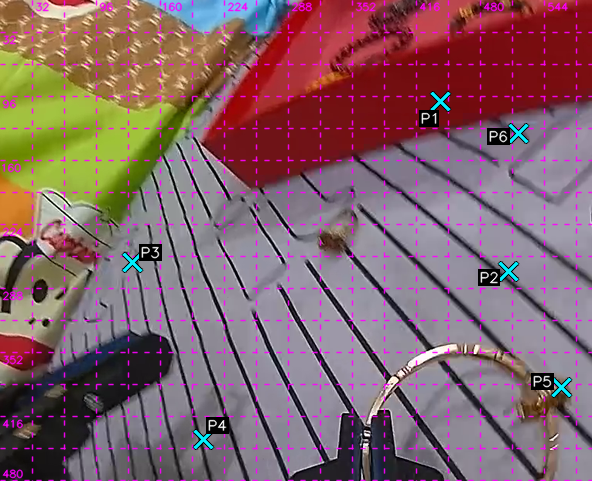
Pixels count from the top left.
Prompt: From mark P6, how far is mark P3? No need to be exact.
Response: 31 cm

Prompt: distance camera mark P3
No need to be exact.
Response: 39 cm

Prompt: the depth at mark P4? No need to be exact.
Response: 21 cm

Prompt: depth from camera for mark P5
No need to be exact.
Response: 12 cm

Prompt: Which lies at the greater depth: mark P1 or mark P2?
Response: mark P1

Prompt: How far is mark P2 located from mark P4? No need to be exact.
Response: 15 cm

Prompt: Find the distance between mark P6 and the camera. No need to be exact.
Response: 19 cm

